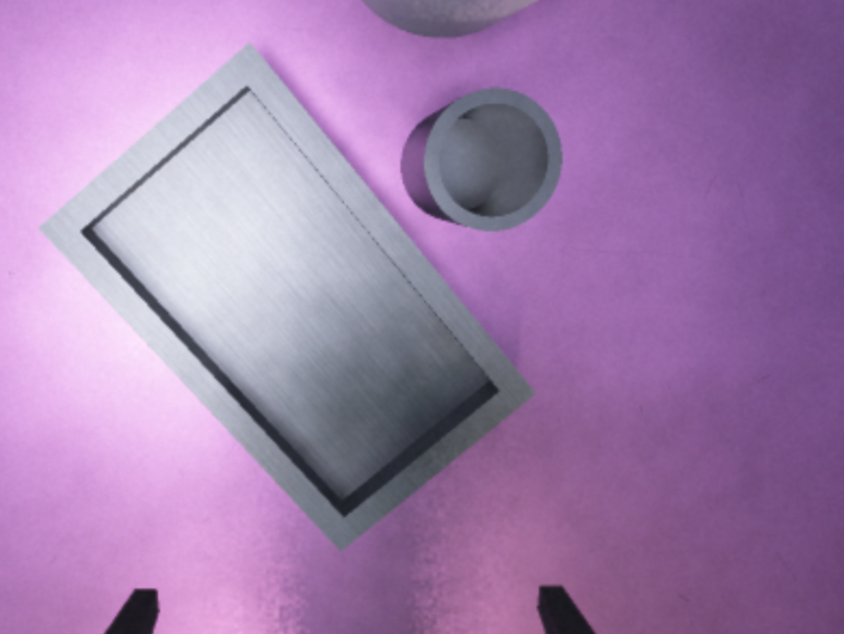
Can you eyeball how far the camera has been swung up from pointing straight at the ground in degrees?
14
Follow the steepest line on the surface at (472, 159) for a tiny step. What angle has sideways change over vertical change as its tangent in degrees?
90
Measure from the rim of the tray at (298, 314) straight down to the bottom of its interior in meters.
0.013
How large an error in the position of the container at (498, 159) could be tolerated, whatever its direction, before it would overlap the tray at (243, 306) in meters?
0.010
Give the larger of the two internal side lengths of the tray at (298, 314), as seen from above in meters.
0.122
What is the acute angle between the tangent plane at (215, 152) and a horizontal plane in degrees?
0
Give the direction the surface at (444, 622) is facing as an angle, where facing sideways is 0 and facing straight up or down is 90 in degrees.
90
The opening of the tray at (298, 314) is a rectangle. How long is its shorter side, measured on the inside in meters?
0.066
